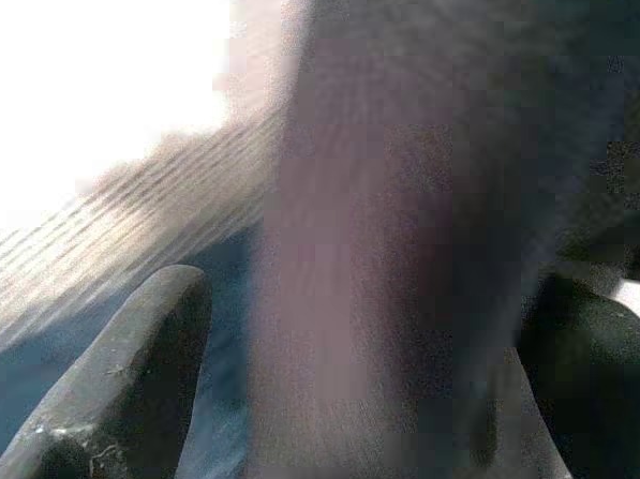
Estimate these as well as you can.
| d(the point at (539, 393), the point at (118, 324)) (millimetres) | 80 |
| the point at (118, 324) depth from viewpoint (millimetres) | 72 |
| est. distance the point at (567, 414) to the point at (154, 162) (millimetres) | 163 |
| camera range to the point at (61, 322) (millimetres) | 201 |
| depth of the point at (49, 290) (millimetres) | 186 |
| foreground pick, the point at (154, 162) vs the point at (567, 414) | point at (567, 414) |
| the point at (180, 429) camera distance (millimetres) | 78 |
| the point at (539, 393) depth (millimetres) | 86 |
